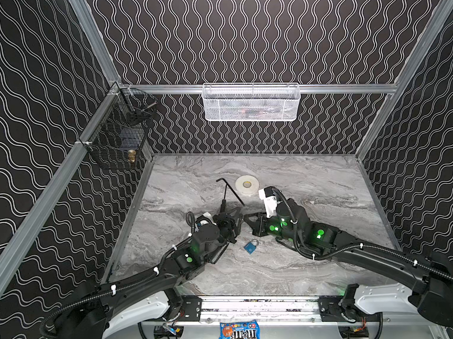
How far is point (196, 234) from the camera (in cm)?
57.5
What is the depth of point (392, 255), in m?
0.458
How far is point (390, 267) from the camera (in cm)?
45.4
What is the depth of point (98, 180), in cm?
83.3
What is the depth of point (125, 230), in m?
0.989
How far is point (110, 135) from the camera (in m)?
0.926
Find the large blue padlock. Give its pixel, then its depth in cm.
(249, 247), 89.0 cm
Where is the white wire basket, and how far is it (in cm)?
(254, 98), 60.4 cm
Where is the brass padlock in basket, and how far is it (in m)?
(131, 153), 0.825 m
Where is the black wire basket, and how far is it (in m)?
(117, 136), 0.947 m
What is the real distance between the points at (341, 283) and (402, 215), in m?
0.399
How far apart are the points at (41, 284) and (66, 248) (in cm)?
11.6
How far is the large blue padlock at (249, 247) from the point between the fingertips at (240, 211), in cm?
20.6
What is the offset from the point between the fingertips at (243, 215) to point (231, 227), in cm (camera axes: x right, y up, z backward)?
-3.9, -2.8, 4.1
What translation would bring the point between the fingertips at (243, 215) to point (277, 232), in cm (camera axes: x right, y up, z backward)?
9.2, -2.8, 10.8
